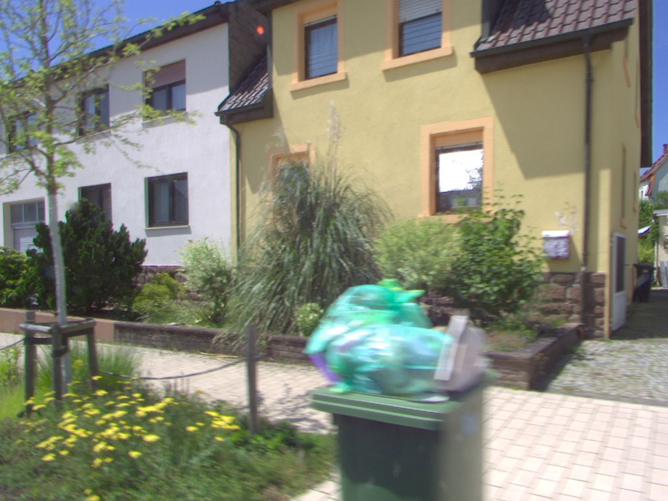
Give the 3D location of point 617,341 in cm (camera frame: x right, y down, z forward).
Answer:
(434, 134, 712)

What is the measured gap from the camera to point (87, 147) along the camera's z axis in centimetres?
426

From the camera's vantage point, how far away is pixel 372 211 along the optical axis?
879cm

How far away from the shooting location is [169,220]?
13.8 m

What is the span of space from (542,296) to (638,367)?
2.10m

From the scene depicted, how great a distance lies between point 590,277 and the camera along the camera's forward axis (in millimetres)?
7262

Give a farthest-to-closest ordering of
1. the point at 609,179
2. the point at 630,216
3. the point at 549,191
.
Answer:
the point at 630,216 > the point at 549,191 > the point at 609,179

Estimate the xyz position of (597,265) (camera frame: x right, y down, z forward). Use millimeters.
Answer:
(4108, 223, 7309)

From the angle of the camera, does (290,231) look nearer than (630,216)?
Yes

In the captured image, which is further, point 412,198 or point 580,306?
point 412,198

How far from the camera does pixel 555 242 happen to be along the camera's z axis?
297 inches

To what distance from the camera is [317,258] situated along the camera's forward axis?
7580 millimetres

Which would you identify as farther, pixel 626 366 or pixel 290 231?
pixel 290 231

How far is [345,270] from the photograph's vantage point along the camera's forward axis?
7.83m

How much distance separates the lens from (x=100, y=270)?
35.4ft

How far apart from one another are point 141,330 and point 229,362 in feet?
8.51

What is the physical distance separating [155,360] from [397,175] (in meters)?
5.26

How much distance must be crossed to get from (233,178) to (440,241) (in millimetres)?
6717

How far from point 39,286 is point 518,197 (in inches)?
411

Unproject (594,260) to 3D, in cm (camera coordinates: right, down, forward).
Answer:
(406, 15, 733)

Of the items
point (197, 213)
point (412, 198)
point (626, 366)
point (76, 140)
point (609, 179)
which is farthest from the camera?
point (197, 213)

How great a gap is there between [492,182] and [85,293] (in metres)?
8.49

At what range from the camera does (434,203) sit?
904 centimetres
